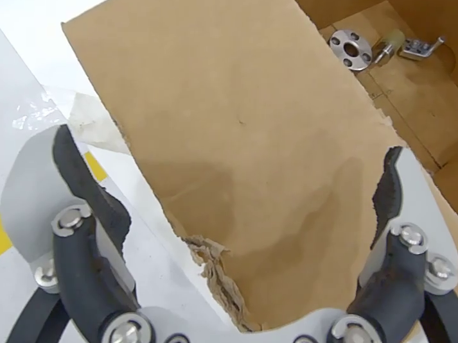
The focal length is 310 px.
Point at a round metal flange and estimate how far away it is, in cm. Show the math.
Location: (349, 45)
Edges: (336, 31), (367, 66)
Size in the image = √((367 − 336)² + (66 − 31)²) = 47 px
Physical size ≈ 5.4 cm
Distance from the camera = focal length × physical size ÷ size in the image = 310 × 5.4 ÷ 47 = 35.6 cm
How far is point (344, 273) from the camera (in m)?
0.137
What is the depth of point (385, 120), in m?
0.158
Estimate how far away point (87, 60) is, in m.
0.158
